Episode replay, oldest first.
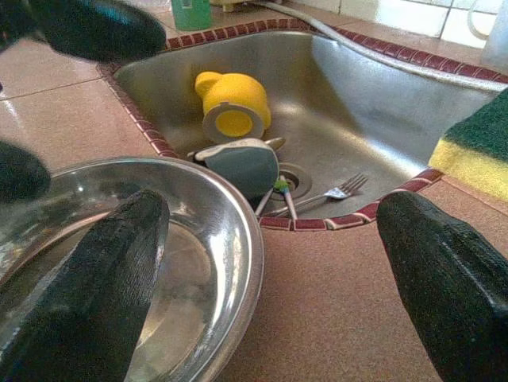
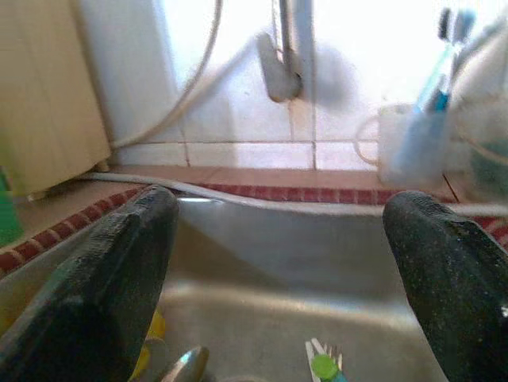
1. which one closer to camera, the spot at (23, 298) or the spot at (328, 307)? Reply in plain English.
Comparing the spot at (23, 298) with the spot at (328, 307), the nearer to the camera is the spot at (23, 298).
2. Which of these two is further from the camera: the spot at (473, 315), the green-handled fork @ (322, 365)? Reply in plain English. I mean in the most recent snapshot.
Of the spot at (473, 315) and the green-handled fork @ (322, 365), the camera is farther from the green-handled fork @ (322, 365).
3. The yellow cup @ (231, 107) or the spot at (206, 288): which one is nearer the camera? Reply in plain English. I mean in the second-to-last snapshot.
Between the yellow cup @ (231, 107) and the spot at (206, 288), the one closer to the camera is the spot at (206, 288).
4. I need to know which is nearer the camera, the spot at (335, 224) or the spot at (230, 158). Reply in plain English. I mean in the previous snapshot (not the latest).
Of the spot at (335, 224) and the spot at (230, 158), the one in front from the camera's view is the spot at (335, 224).
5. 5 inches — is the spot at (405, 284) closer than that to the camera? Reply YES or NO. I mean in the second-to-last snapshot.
YES
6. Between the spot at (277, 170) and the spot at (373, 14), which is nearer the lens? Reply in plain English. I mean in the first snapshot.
Of the spot at (373, 14) and the spot at (277, 170), the shallower in depth is the spot at (277, 170).
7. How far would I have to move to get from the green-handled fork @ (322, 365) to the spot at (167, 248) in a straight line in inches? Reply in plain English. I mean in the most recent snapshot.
Measured point to point, the green-handled fork @ (322, 365) and the spot at (167, 248) are 11.5 inches apart.
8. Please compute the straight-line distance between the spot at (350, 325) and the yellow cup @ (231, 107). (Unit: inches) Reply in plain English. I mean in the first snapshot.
The 3D distance between the spot at (350, 325) and the yellow cup @ (231, 107) comes to 15.1 inches.
